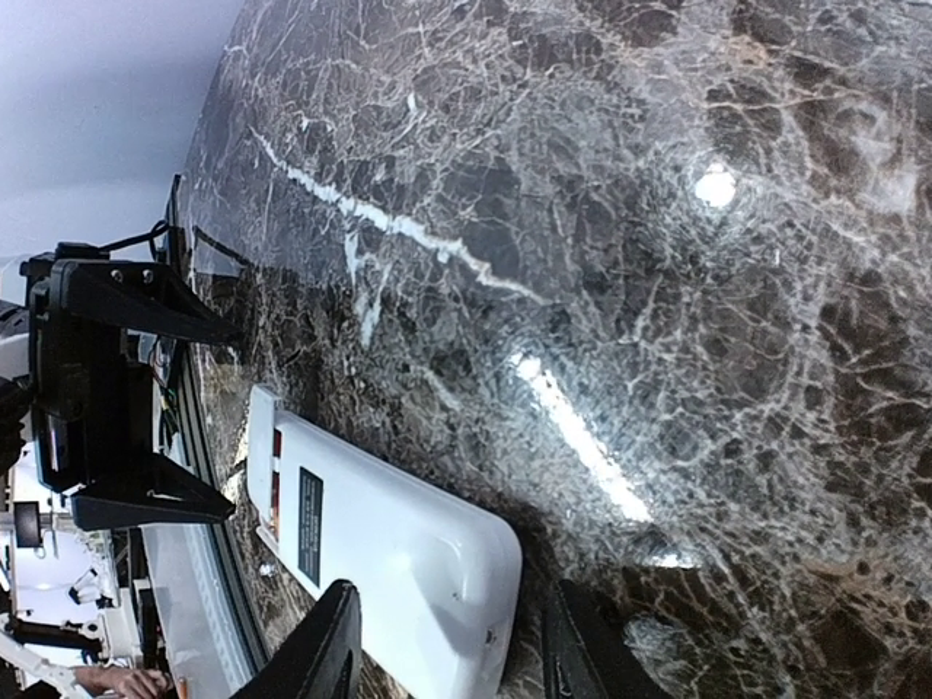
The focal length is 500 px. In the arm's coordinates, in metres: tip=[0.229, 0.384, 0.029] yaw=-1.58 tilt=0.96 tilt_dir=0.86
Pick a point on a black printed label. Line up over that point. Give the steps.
Black printed label: at (312, 487)
Where the gripper would land: (463, 600)
Gap right in the image ≈ -0.065 m
Gap up in the image ≈ 0.016 m
Image right, in the arm's axes = (cos(yaw), sin(yaw)) = (cos(-1.58), sin(-1.58)) = (-0.009, -1.000)
Image up, in the arm's axes = (-sin(yaw), cos(yaw)) = (1.000, -0.009)
Move = gap right × image right + gap up × image up = -0.065 × (-0.009, -1.000) + 0.016 × (1.000, -0.009) = (0.017, 0.065) m
New position = tip + move = (0.229, 0.384) + (0.017, 0.065) = (0.246, 0.449) m
Distance to move = √(0.017² + 0.065²) = 0.067 m
Lined up before the move (within 0.02 m)? 0.067 ≥ 0.02, so no
